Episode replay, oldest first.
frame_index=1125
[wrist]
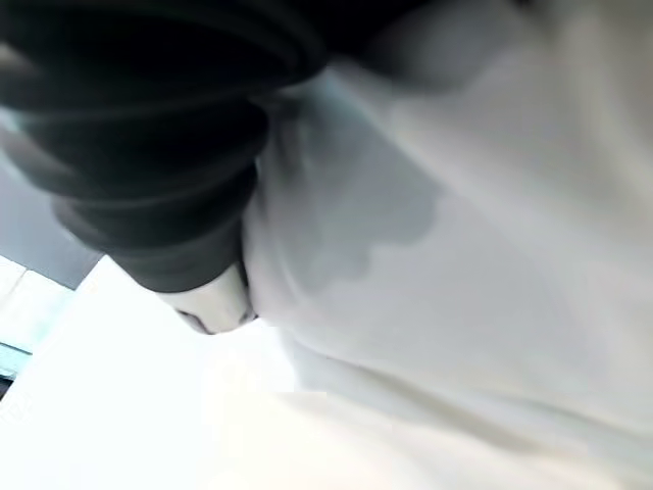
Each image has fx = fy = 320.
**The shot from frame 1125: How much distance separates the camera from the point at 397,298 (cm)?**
It's 9.5 cm away.

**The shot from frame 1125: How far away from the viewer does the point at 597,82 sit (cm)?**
The camera is 8.4 cm from the point at 597,82.

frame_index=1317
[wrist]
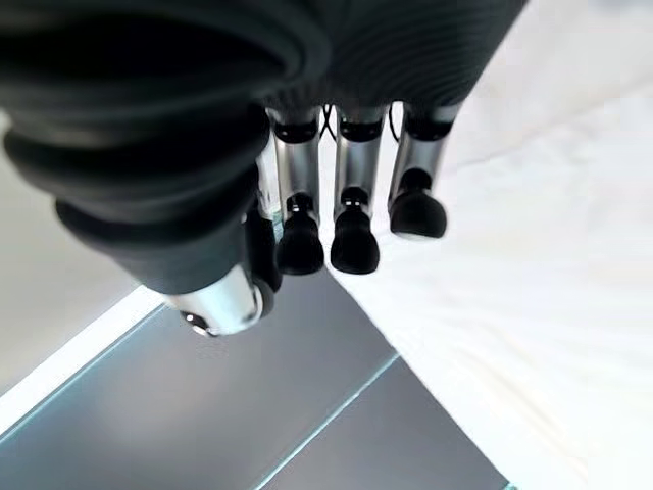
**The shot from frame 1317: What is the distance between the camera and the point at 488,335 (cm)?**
It's about 53.2 cm away.

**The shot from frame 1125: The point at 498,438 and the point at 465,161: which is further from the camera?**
Farther: the point at 498,438

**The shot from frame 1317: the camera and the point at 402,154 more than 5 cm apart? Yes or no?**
yes

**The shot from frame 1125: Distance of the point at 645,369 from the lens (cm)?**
That's 10.0 cm.

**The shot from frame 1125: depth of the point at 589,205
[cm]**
The point at 589,205 sits about 9.1 cm away.

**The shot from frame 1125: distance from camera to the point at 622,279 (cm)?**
I'd estimate 9.5 cm.

